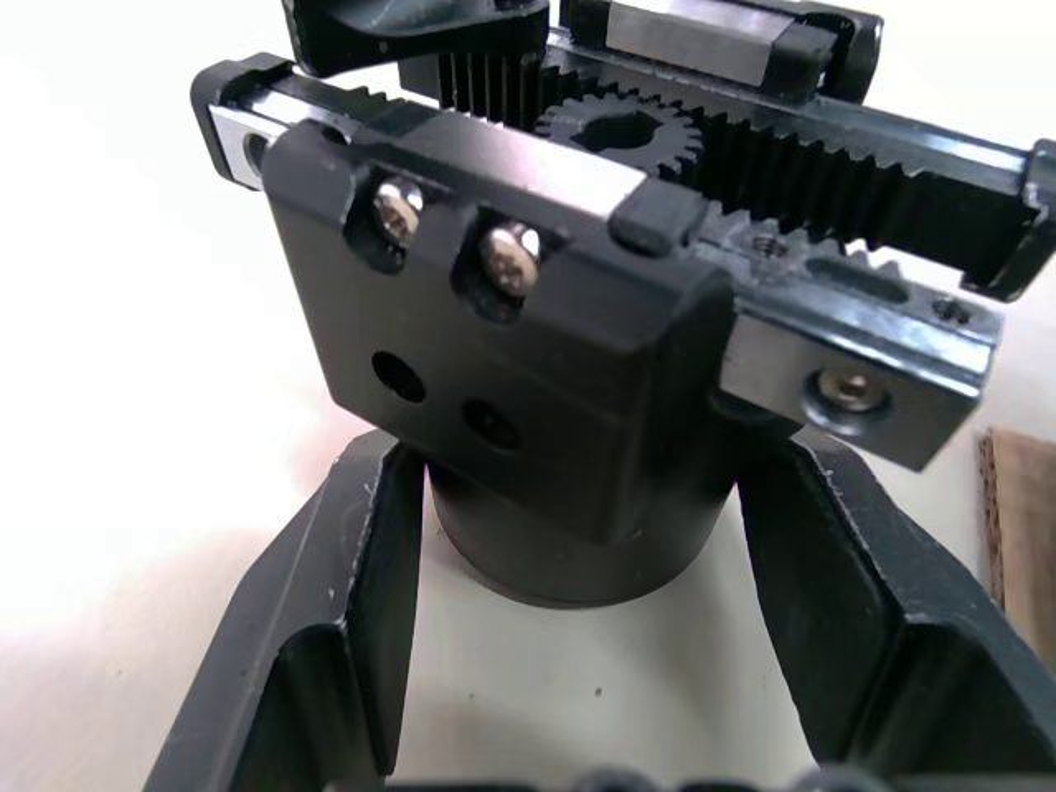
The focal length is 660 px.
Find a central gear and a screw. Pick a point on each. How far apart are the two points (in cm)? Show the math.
Central gear: pixel (632, 131), depth ≈ 6.8 cm
Screw: pixel (512, 248), depth ≈ 5.4 cm
Gap across the image ≈ 2.0 cm
Depth gap = 6.8 − 5.4 = 1.4 cm
Distance = √(gap across the image² + depth gap²) = √(2.0² + 1.4²) = 2.4 cm
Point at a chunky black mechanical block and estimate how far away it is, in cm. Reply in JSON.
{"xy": [540, 320], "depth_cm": 5.3}
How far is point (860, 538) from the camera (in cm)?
6.4
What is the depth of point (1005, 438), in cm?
11.4
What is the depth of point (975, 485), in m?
0.111
